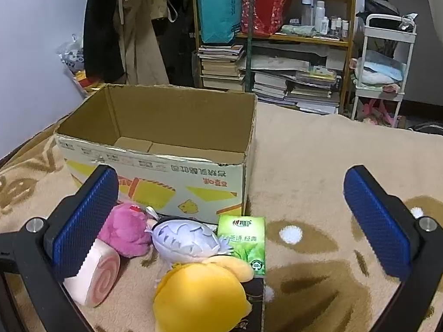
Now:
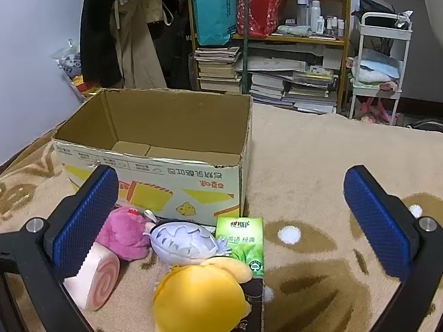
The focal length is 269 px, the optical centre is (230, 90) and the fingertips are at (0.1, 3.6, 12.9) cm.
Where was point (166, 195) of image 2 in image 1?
[168, 192]
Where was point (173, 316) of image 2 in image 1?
[174, 314]
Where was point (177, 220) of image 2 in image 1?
[179, 217]
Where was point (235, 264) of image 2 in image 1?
[237, 263]
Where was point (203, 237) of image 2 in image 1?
[205, 235]
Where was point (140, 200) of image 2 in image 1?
[142, 196]
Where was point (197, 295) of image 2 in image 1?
[198, 293]
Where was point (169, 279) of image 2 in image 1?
[171, 277]
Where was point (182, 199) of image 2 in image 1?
[185, 197]
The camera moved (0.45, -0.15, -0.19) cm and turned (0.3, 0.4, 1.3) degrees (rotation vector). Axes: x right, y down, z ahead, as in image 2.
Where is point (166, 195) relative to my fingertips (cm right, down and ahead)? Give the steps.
Match in image 1: (168, 192)
Lens distortion: too large to triangulate
Estimated depth ≈ 28.8 cm
Right of the camera ≈ -7.5 cm
Down from the camera ≈ 12.1 cm
Offset = (right, down, depth) - fingertips = (-7.5, 12.1, 28.8) - (0.1, 3.6, 12.9) = (-7.6, 8.5, 15.9) cm
If I closed now, would that point be between the fingertips? no
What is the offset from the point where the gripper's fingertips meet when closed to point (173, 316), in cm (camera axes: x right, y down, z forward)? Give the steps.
Match in image 1: (174, 314)
Lens distortion: too large to triangulate
Estimated depth ≈ 16.4 cm
Right of the camera ≈ -4.8 cm
Down from the camera ≈ 19.2 cm
Offset = (right, down, depth) - fingertips = (-4.8, 19.2, 16.4) - (0.1, 3.6, 12.9) = (-4.9, 15.6, 3.5) cm
If I closed now, would that point be between the fingertips? no
